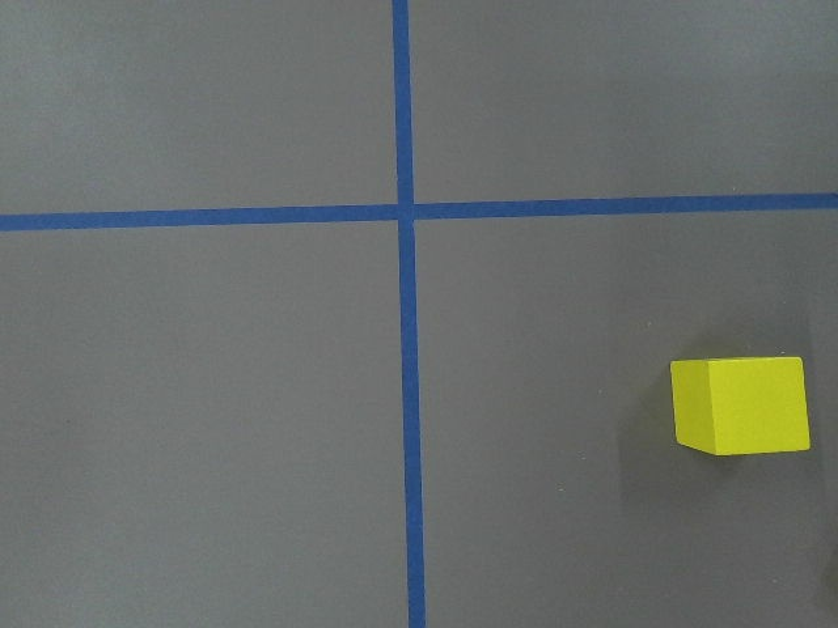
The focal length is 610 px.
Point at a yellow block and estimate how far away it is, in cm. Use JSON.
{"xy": [737, 404], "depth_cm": 32.0}
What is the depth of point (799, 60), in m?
0.382
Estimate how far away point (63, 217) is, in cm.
37.5
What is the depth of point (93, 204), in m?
0.376
